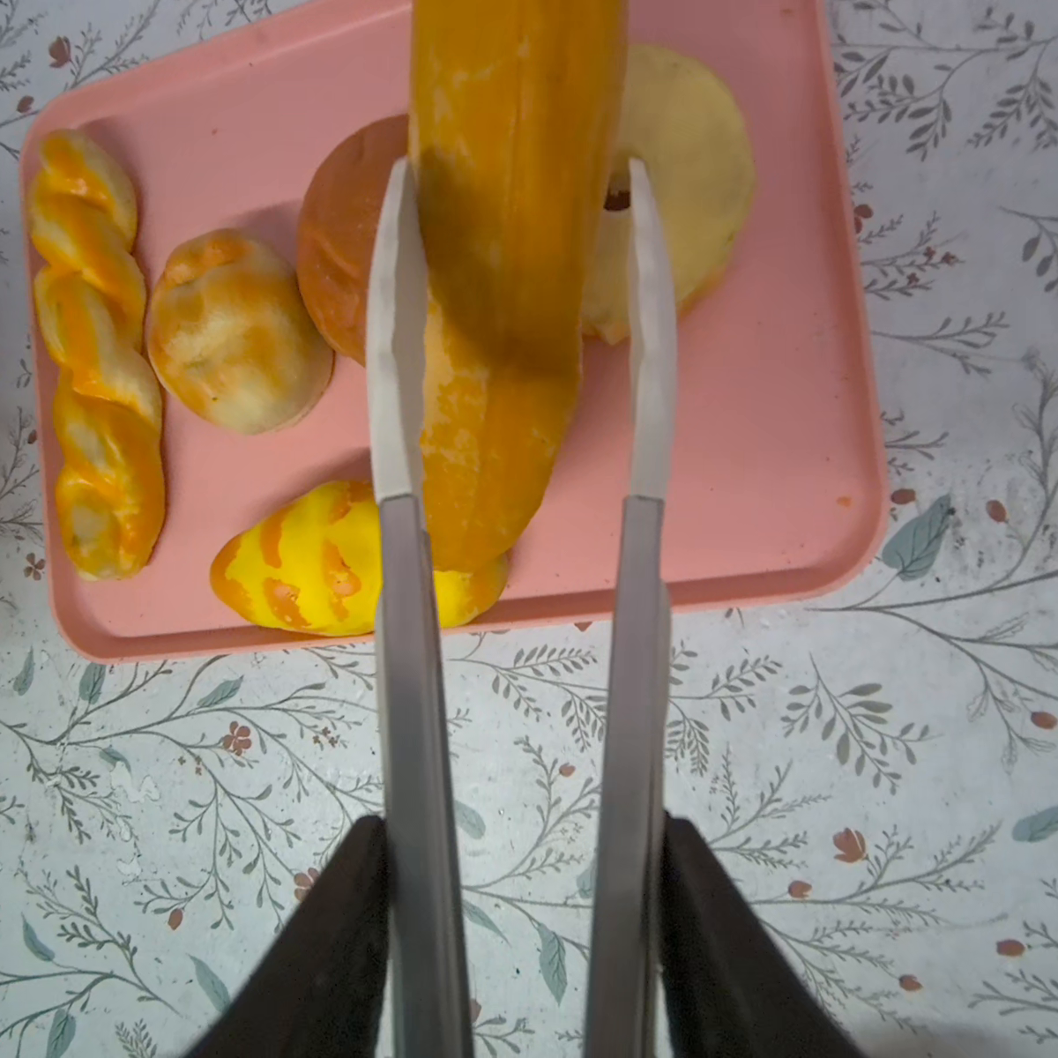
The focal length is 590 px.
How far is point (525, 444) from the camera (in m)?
0.169
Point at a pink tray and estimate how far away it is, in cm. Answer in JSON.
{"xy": [224, 119], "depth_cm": 28.9}
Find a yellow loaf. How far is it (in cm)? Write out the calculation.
Position in the image: (83, 207)
Edges: (74, 131), (122, 577)
Span in the image = √((122 - 74)² + (577 - 131)²) = 449 px
Actual span ≈ 19.9 cm
Depth = focal length × actual span / span in the image = 590 × 19.9 / 449 = 26.1 cm
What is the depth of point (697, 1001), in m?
0.073
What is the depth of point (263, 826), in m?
0.281
